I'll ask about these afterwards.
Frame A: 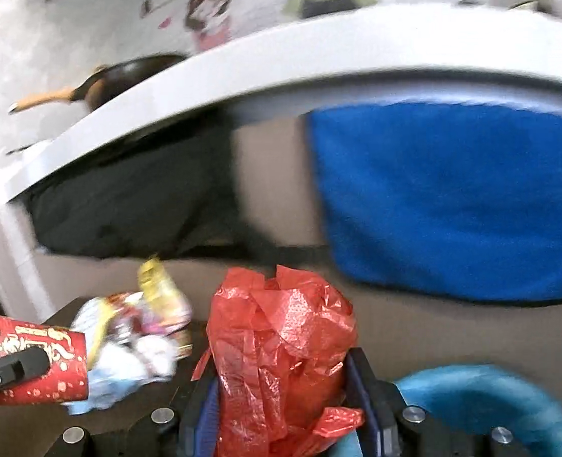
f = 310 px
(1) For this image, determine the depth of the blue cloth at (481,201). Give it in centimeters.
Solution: 21.3 centimeters.
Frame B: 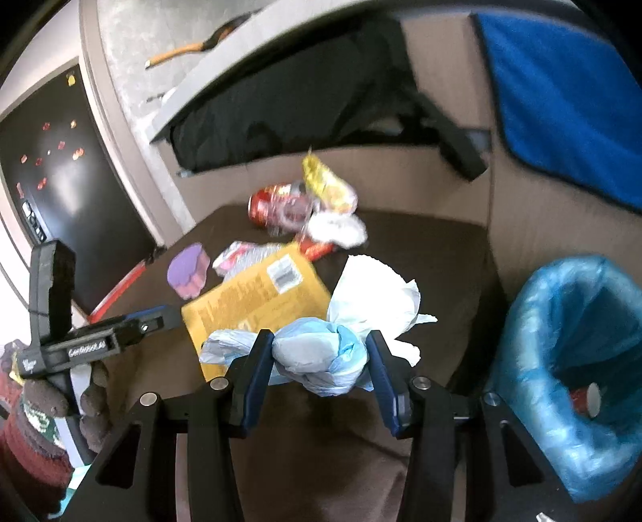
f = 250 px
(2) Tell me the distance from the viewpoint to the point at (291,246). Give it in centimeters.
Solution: 25.6 centimeters.
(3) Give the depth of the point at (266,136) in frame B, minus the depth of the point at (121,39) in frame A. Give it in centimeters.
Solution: -63.8 centimeters.
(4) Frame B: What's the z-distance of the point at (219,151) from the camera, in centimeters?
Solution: 44.3 centimeters.
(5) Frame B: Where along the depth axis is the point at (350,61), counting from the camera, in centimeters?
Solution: 20.2 centimeters.
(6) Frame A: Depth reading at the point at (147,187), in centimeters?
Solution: 37.7 centimeters.
